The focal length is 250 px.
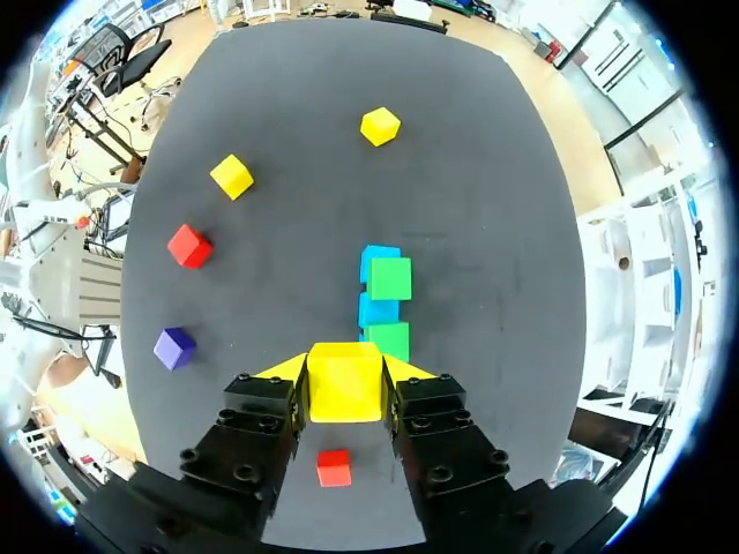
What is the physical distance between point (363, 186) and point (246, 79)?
0.262m

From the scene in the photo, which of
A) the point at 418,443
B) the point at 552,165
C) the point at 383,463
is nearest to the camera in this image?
the point at 418,443

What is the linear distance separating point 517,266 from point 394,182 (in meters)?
0.179

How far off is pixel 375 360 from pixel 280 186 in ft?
0.677

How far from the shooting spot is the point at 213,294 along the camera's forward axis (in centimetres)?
21.5

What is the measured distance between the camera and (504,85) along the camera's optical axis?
0.304 metres

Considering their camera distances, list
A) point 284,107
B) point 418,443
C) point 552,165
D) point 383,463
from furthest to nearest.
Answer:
point 552,165, point 284,107, point 383,463, point 418,443

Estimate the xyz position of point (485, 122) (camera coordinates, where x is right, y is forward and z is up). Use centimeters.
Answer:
(19.8, 27.9, 22.0)

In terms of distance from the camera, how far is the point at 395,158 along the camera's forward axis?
0.832 feet

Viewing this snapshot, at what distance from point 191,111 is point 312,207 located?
0.261m

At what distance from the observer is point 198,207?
22.6 cm

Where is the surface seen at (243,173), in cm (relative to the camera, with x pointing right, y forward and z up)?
(-10.9, 21.0, 9.4)

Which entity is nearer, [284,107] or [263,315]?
[263,315]

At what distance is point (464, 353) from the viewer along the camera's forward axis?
0.228m

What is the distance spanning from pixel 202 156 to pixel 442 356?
1.173 ft

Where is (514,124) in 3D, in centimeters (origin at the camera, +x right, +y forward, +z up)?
(26.8, 28.8, 24.2)

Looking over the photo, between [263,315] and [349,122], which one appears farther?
[349,122]

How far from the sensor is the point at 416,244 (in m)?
0.241

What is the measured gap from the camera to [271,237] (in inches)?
9.01

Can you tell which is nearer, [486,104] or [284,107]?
[284,107]

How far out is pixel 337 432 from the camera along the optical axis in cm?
20.6

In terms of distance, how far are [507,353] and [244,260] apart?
12.07 inches

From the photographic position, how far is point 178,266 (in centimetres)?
21.5
